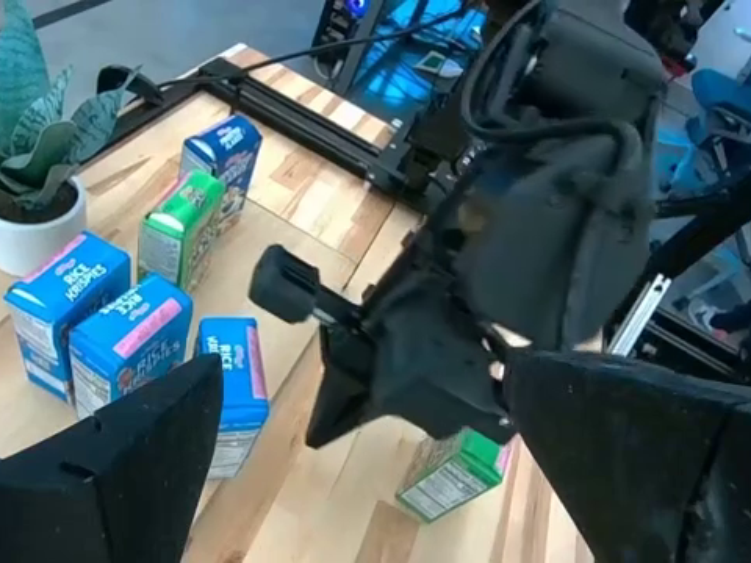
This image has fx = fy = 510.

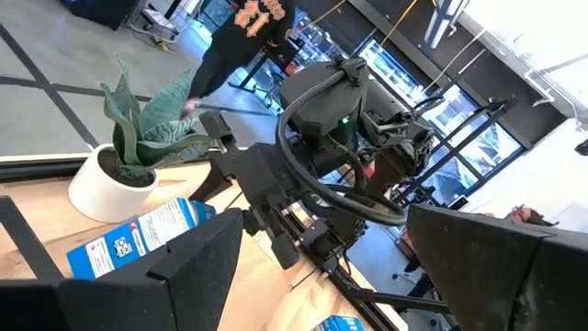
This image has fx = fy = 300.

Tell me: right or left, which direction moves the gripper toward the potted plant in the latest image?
left

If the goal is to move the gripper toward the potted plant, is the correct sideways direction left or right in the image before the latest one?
left

